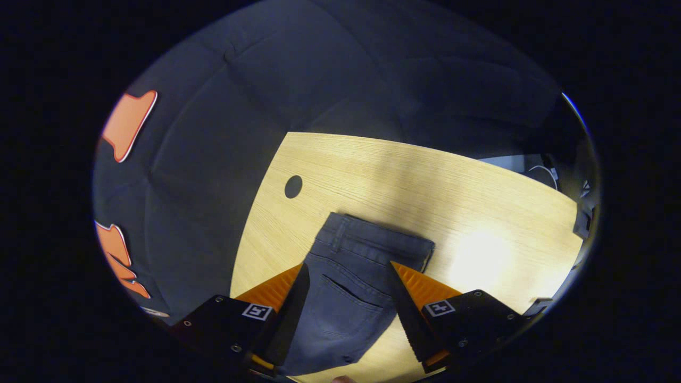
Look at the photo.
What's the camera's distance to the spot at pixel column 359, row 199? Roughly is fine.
29 centimetres
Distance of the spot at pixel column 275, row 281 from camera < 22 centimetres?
yes
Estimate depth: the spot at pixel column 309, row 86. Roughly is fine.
40 centimetres
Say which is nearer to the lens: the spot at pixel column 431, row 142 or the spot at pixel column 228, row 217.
the spot at pixel column 228, row 217
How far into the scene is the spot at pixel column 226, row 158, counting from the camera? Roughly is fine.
34 centimetres
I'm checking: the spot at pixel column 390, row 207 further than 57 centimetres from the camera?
no
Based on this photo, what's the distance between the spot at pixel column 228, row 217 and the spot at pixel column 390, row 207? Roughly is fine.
43 centimetres
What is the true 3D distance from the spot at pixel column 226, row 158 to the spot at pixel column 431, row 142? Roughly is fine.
92 centimetres
